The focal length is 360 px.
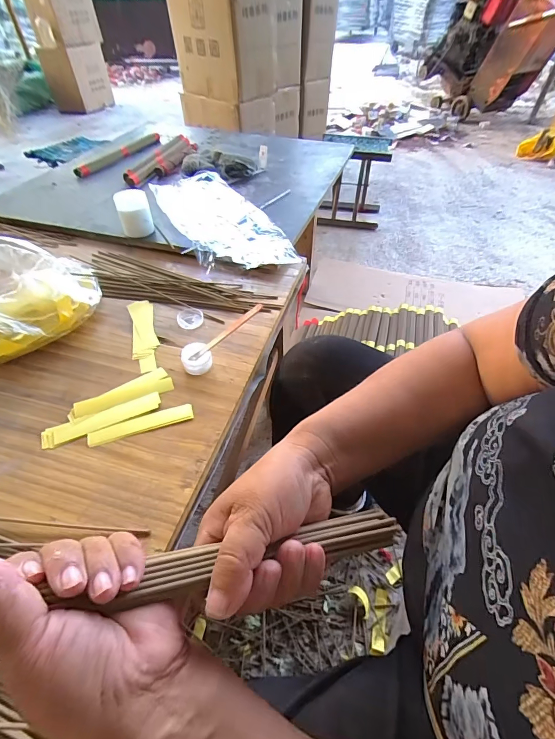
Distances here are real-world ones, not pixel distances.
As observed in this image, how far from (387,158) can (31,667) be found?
1.620m

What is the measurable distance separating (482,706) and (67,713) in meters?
0.180

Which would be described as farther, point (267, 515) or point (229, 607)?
point (267, 515)

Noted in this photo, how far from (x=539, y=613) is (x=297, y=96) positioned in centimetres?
228.5

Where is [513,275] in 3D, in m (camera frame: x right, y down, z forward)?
(0.875, -0.349, 1.317)

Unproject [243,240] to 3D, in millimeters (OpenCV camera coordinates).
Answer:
(-61, -229, 629)

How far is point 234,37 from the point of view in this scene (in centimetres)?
148.6

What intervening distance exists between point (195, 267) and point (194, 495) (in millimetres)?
409

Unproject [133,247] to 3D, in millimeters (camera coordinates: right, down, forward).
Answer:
(-264, -225, 652)

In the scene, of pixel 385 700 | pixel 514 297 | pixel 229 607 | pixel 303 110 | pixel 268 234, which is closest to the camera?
pixel 229 607

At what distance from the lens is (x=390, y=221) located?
5.269 ft

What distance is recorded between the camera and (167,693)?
6.66 inches

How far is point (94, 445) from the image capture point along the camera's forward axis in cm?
38.0

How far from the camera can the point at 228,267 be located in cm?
59.0

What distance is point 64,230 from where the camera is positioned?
0.686m

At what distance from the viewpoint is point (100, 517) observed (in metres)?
0.329

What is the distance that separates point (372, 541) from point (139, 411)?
29.0 centimetres

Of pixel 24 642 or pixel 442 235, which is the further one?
pixel 442 235

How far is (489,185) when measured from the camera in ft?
6.056

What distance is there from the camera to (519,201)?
5.618 ft

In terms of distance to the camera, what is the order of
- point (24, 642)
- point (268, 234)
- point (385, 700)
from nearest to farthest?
point (24, 642) → point (385, 700) → point (268, 234)

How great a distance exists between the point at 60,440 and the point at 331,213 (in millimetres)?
1622

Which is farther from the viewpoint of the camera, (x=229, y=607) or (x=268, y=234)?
(x=268, y=234)
